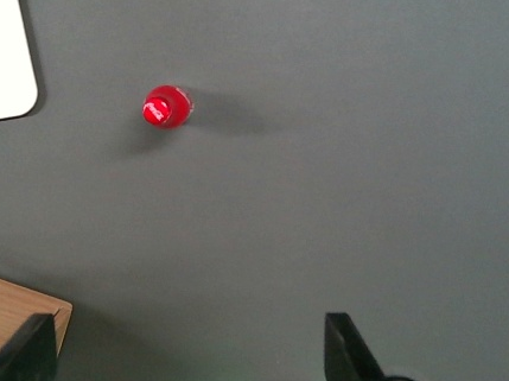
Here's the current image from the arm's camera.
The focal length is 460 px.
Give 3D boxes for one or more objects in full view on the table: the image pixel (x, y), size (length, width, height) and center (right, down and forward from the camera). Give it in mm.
- red bottle: [167, 106]; [52, 48, 124]; [-106, -108, 573] mm

